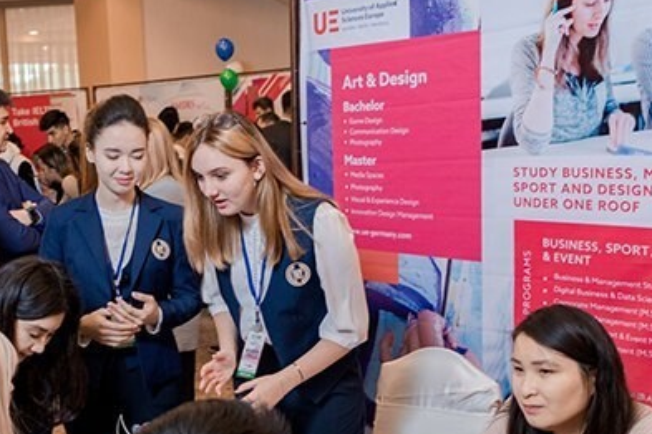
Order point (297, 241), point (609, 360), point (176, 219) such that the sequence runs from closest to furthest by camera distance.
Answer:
1. point (609, 360)
2. point (297, 241)
3. point (176, 219)

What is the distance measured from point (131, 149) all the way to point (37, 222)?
1.44 metres

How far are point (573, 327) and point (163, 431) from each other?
2.72 ft

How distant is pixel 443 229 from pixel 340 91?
2.18 ft

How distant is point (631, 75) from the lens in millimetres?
2232

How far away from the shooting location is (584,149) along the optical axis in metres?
2.33

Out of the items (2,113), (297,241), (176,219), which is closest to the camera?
(297,241)

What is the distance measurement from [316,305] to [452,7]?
1082mm

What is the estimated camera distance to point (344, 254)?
82.3 inches

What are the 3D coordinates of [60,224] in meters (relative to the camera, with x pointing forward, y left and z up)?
(2.45, 0.77, -0.02)

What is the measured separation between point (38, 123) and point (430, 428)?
660 centimetres

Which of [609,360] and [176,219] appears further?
[176,219]

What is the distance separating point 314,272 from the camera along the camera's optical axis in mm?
2122

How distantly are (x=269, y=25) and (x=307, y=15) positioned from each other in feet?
23.1

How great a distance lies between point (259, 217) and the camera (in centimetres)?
211

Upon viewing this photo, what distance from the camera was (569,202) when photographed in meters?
2.36

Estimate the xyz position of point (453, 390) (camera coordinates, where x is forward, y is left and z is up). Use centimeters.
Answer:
(234, -36, -48)

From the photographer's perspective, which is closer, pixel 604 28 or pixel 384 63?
pixel 604 28

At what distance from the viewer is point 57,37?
10.2m

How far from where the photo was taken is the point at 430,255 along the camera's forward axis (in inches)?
109

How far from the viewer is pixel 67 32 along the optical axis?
33.5 ft

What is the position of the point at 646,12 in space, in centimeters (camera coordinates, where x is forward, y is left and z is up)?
(220, -81, 52)

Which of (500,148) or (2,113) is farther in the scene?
(2,113)
